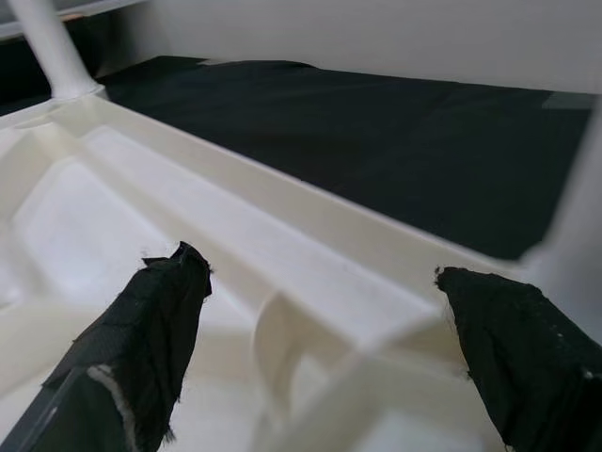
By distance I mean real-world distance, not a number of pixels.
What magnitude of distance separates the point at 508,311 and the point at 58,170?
1.124 ft

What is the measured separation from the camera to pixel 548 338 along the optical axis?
6.3 centimetres

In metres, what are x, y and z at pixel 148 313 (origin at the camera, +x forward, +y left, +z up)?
(0.068, 0.028, -0.016)

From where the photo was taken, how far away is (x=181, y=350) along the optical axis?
80 mm

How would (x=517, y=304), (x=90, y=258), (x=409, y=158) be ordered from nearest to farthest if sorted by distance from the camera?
(x=517, y=304) < (x=90, y=258) < (x=409, y=158)

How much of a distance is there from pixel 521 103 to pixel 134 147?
1.127 ft

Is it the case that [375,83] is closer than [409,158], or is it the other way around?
[409,158]

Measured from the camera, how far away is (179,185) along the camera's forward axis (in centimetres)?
25.6

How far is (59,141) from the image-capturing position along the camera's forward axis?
1.143ft

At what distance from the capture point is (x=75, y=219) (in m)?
0.25

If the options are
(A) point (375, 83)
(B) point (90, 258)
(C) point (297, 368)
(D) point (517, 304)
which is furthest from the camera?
(A) point (375, 83)

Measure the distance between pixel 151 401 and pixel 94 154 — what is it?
0.31 m

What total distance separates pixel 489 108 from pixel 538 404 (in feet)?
1.11

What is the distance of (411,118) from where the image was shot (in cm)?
35.1

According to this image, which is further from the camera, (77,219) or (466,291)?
(77,219)

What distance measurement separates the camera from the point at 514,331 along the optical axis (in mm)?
71

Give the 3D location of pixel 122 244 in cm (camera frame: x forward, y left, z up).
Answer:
(22.3, 10.7, -1.1)

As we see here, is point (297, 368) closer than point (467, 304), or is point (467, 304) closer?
point (467, 304)

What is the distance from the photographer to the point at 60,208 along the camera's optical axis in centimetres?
26.6

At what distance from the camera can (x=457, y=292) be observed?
0.300 ft

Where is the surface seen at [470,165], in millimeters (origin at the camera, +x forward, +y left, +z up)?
(274, -118, 43)

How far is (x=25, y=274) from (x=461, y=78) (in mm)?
407

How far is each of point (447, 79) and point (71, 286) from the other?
1.274ft
